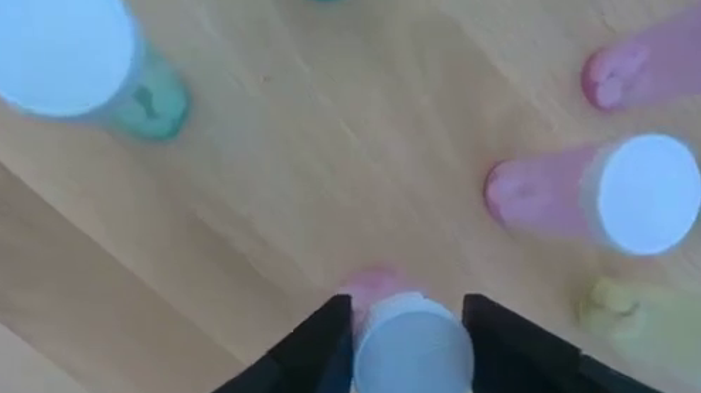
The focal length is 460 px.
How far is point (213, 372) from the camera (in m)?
0.195
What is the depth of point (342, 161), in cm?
14.7
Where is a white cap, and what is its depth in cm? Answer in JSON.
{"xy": [54, 44], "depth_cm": 7.5}
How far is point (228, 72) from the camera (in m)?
0.137
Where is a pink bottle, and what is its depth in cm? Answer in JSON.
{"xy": [608, 195], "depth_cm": 9.8}
